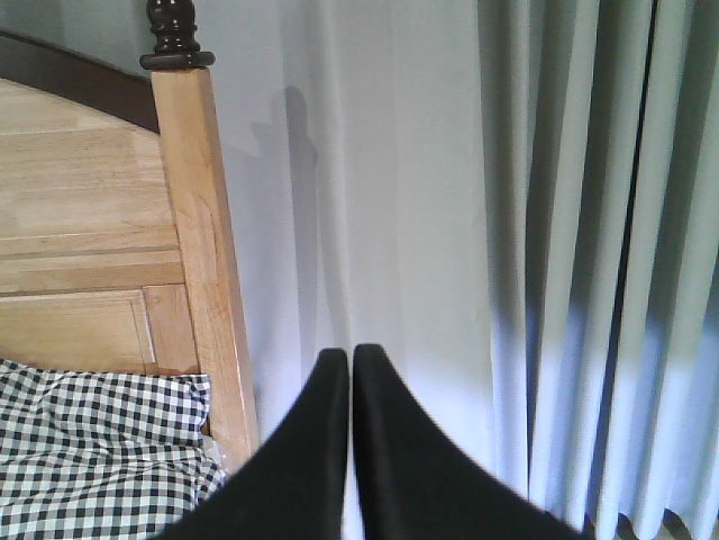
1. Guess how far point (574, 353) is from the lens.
roughly 106.7 centimetres
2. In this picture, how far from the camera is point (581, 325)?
roughly 104.8 centimetres
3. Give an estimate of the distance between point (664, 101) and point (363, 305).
roughly 56.9 centimetres
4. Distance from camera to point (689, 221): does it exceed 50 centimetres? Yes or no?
yes
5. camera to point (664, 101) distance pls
roughly 88.2 centimetres
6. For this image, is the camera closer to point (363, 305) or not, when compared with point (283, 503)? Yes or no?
no
